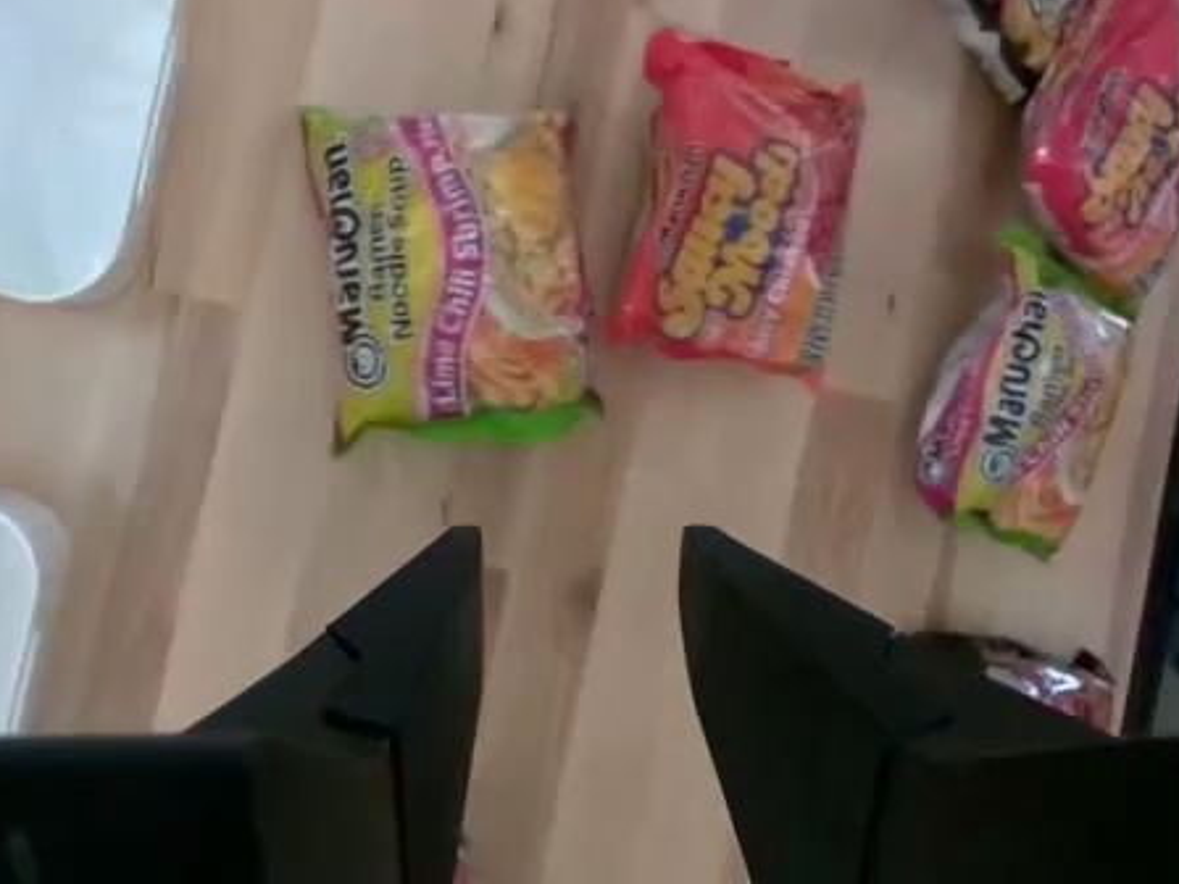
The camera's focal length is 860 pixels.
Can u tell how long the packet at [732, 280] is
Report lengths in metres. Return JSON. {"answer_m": 0.125}
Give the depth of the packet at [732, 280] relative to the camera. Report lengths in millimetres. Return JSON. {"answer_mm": 353}
